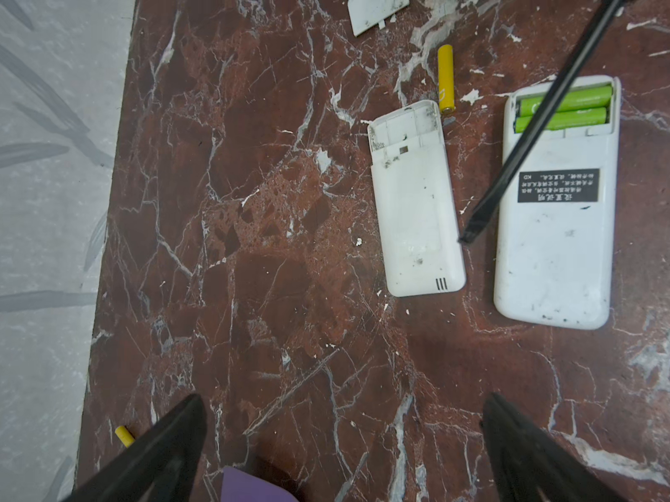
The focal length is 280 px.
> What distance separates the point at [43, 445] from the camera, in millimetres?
Approximately 445 millimetres.
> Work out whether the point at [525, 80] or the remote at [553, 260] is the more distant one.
The point at [525, 80].
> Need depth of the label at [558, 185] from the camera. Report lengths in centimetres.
Approximately 15.5 centimetres.
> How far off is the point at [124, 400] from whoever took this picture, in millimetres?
Approximately 392 millimetres.
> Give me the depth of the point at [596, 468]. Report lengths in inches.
Approximately 6.1 inches.
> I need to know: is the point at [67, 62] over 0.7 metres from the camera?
No.
